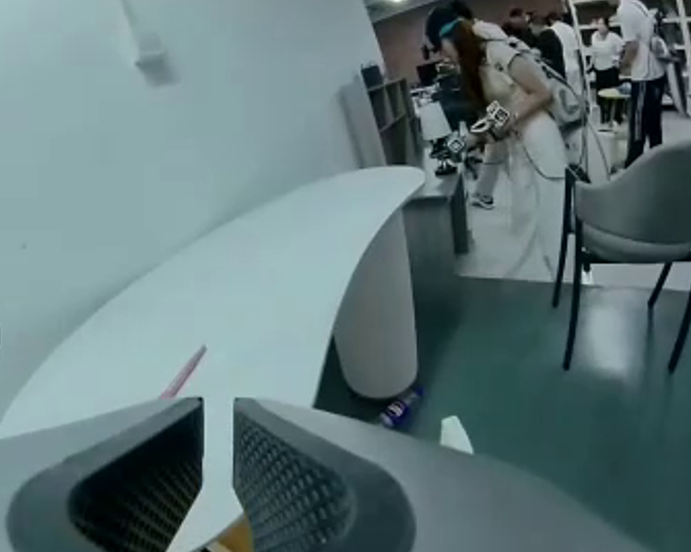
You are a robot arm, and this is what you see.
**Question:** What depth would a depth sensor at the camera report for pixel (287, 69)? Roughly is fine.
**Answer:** 116 cm

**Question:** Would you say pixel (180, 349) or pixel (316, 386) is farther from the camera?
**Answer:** Pixel (180, 349)

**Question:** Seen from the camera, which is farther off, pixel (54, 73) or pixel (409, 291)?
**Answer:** Pixel (409, 291)

